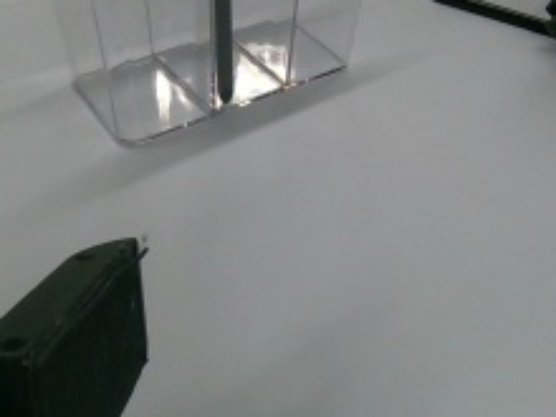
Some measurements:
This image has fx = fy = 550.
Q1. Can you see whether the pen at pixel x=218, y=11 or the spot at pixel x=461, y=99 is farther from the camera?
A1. My answer is the spot at pixel x=461, y=99.

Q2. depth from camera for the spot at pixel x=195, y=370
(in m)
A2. 0.166 m from the camera.

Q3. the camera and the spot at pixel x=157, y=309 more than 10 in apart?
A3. Nope.

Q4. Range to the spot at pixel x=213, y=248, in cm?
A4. Estimated at 20.0 cm.

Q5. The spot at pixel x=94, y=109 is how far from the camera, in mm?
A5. The depth is 244 mm.

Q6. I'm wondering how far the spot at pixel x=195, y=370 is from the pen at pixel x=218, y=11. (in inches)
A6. 5.3 in or so.

